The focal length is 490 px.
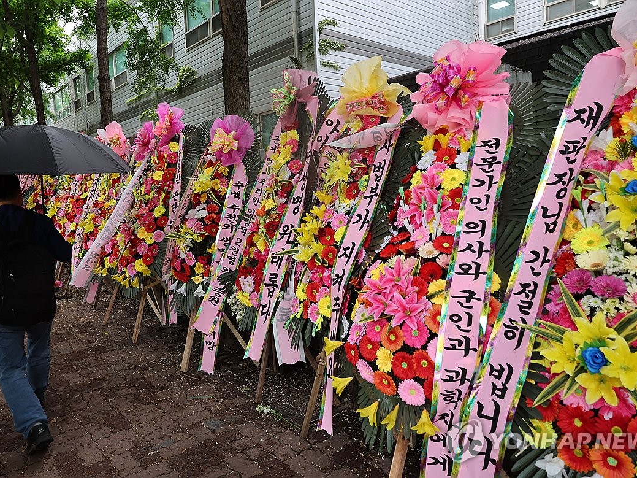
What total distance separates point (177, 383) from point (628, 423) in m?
3.24

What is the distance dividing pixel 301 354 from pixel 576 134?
2.11m

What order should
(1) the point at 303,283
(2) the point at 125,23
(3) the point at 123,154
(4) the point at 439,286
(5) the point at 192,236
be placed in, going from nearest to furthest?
(4) the point at 439,286 < (1) the point at 303,283 < (5) the point at 192,236 < (3) the point at 123,154 < (2) the point at 125,23

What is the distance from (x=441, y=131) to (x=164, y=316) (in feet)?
11.9

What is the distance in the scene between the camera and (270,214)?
3.68 meters

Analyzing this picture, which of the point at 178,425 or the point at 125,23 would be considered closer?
the point at 178,425

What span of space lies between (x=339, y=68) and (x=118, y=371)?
7493 millimetres

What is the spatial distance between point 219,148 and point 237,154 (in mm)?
158

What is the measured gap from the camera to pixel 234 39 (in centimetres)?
614

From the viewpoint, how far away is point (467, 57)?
2.38m

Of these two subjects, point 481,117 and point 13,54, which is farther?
point 13,54

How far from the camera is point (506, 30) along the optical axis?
12.4 meters

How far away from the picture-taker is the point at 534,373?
1966mm

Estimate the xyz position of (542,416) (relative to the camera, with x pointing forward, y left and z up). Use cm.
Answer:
(191, -87, -69)

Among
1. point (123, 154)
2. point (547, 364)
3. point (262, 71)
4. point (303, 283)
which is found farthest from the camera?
point (262, 71)

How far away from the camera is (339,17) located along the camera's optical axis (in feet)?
32.1

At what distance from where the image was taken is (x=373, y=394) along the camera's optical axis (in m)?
2.38

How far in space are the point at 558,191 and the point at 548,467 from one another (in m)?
1.05

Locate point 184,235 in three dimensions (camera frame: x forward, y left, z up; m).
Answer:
(4.33, 1.20, 0.03)

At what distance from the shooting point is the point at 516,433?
78.5 inches

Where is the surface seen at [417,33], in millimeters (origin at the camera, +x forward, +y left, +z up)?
(11582, -2342, 4853)

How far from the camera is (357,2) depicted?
1010 cm
